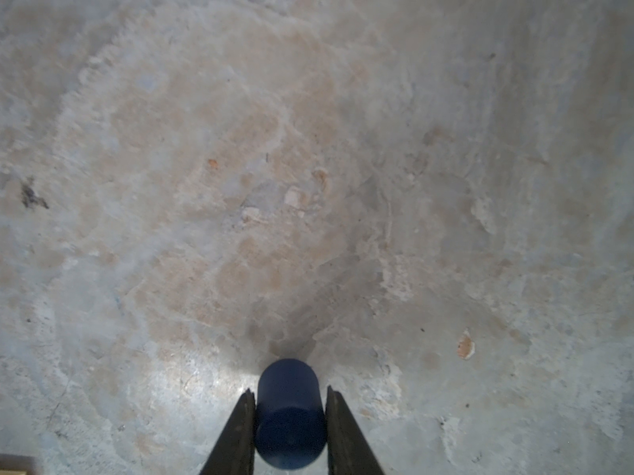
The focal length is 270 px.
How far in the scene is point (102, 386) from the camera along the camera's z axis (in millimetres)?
96

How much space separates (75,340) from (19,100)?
0.266 ft

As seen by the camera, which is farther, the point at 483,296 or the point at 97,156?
the point at 483,296

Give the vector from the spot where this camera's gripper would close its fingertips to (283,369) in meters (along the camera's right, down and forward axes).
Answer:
(-0.002, -0.009, 0.009)

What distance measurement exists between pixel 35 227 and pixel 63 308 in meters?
0.029

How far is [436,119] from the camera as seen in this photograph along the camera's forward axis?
0.343 ft

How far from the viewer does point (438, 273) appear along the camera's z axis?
0.367 feet

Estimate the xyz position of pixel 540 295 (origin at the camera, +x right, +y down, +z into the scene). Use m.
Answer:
(0.092, 0.023, 0.120)

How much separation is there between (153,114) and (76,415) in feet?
0.380

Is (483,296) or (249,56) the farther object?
(483,296)

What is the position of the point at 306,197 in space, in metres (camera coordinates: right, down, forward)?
(-0.005, -0.013, 0.100)

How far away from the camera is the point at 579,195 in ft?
0.382

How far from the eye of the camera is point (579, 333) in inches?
4.91

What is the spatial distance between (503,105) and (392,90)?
0.041 m

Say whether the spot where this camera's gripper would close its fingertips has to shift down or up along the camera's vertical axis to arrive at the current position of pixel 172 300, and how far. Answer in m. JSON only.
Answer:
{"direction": "up", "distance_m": 0.034}

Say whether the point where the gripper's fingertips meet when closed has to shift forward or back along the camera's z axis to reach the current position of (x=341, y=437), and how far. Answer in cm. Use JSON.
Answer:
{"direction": "back", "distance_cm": 2.1}

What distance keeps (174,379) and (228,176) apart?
0.259 ft

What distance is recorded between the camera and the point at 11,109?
82mm

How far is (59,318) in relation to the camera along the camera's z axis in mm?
91

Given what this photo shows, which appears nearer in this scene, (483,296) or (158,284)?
(158,284)

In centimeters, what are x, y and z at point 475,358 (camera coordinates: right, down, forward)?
(6.7, 4.9, 11.9)

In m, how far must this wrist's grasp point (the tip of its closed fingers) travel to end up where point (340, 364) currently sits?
0.029

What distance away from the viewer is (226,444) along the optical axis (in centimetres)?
6.4

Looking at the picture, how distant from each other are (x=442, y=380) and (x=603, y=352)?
0.073m

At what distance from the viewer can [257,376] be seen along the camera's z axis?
0.345 ft
